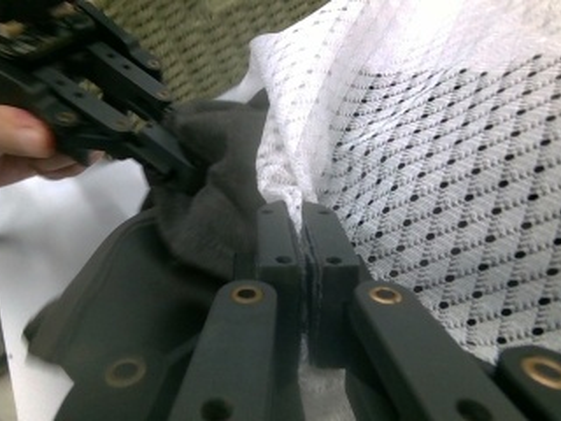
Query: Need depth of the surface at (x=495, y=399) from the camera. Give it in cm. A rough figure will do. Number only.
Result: 5
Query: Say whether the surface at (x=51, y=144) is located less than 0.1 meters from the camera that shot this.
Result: Nope
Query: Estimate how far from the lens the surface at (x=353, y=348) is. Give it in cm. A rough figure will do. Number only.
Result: 7
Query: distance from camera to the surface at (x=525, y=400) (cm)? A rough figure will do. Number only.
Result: 5
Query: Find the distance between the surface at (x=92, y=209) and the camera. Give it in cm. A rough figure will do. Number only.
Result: 30
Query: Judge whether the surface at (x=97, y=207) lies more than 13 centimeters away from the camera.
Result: Yep
